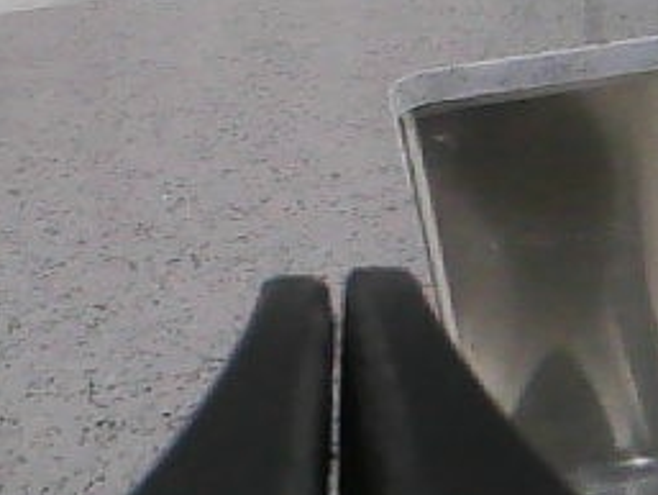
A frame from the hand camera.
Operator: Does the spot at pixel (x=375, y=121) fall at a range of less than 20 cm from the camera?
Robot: no
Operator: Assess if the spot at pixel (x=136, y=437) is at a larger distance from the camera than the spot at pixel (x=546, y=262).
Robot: no
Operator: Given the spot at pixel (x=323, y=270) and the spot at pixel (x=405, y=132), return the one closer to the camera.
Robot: the spot at pixel (x=323, y=270)
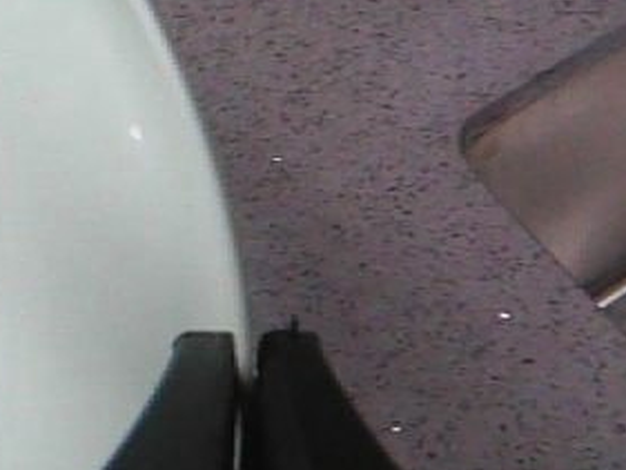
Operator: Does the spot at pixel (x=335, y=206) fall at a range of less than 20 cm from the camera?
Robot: no
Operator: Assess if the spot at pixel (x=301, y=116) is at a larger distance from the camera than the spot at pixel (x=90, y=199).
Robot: yes
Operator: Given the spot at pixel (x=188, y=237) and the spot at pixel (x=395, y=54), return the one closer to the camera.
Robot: the spot at pixel (x=188, y=237)
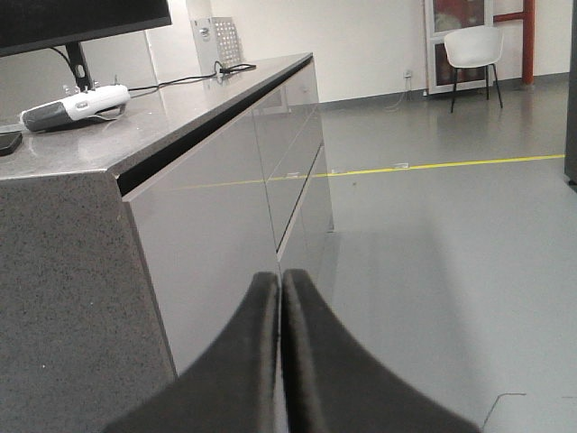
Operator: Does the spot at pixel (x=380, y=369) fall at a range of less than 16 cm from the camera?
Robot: yes
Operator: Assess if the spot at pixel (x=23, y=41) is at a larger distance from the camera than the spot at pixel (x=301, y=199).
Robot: no
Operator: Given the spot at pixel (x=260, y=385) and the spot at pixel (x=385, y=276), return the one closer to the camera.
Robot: the spot at pixel (x=260, y=385)
